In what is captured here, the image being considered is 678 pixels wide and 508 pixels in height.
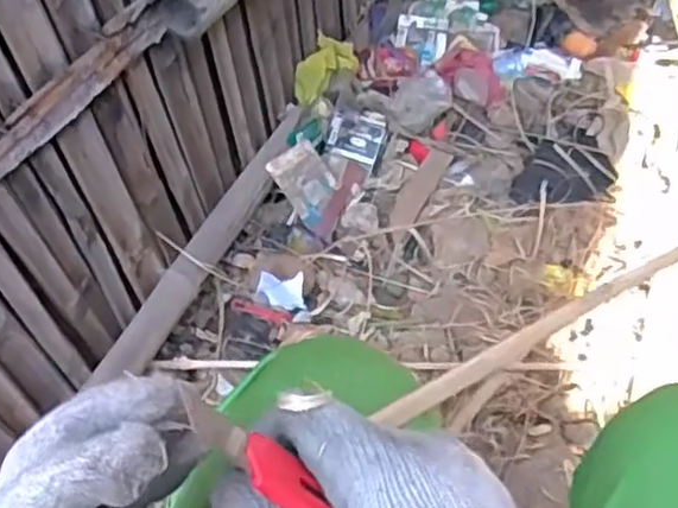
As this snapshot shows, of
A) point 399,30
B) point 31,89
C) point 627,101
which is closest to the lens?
point 31,89

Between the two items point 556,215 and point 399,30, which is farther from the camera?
point 399,30

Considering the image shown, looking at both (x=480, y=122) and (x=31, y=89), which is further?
(x=480, y=122)

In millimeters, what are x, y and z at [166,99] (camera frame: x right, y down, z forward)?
(-188, -169, 852)

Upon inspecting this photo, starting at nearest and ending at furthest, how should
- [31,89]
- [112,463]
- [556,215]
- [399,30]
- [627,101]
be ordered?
[112,463] → [31,89] → [556,215] → [627,101] → [399,30]

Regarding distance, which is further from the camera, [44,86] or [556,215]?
[556,215]

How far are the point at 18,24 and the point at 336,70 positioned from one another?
49.8cm

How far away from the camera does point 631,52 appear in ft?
3.77

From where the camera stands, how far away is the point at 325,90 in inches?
42.60

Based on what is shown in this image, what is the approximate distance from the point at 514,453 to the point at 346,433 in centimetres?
58.4

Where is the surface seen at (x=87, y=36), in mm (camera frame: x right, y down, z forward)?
(-234, -202, 724)

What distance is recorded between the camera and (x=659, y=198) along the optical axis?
98.6cm

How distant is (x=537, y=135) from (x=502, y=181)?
8.1cm

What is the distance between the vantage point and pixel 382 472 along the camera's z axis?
27.9 cm

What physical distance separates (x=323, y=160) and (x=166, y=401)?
31.98 inches

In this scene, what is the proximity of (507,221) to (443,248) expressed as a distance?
9.7cm

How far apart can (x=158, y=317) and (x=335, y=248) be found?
0.842ft

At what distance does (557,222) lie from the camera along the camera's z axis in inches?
38.04

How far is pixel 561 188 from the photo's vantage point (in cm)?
98.3

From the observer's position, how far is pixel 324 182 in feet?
3.42

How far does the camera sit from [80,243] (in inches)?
30.68

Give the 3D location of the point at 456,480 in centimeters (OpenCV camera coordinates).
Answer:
(4.3, 8.2, 28.6)

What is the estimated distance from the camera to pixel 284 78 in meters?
1.07
